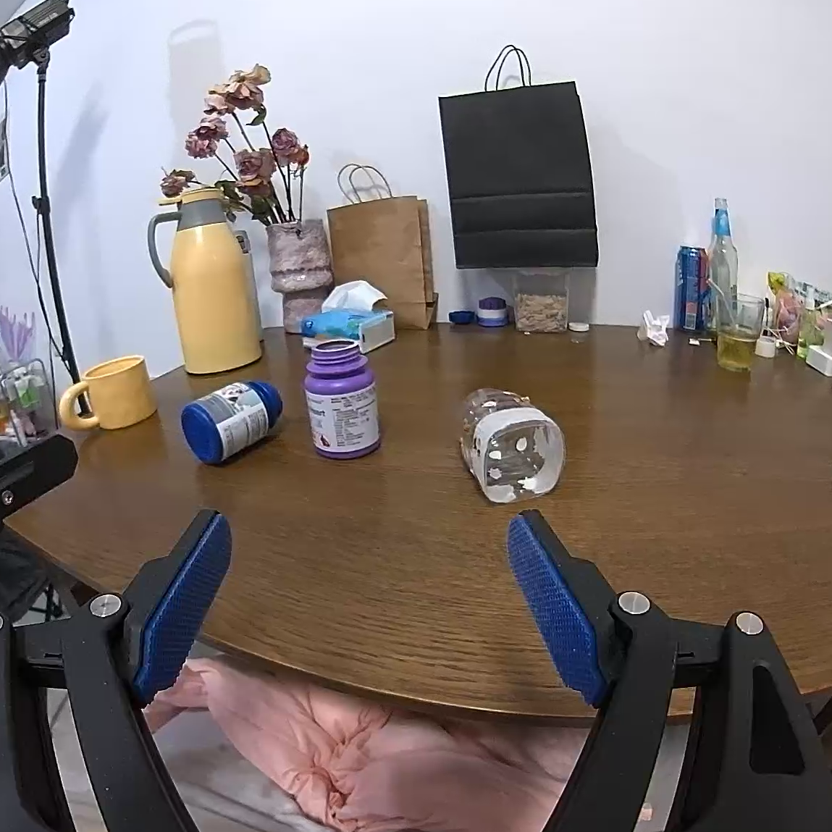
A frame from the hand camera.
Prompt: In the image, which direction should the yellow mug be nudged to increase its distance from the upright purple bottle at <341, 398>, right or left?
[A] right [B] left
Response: B

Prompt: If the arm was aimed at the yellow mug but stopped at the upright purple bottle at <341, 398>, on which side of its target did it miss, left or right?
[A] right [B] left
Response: A

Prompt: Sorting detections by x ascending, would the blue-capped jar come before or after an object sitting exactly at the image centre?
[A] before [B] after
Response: A

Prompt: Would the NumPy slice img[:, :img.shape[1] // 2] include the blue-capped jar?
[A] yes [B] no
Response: A

